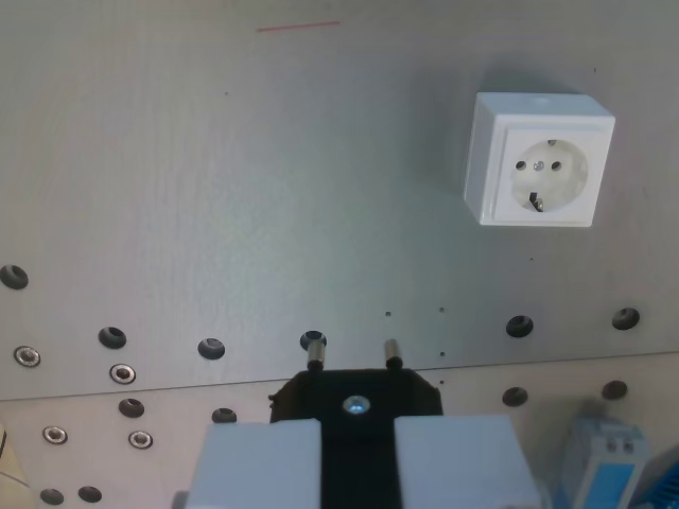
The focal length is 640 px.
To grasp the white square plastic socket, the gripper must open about 7.4 cm.
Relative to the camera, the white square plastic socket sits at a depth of 34.2 cm.
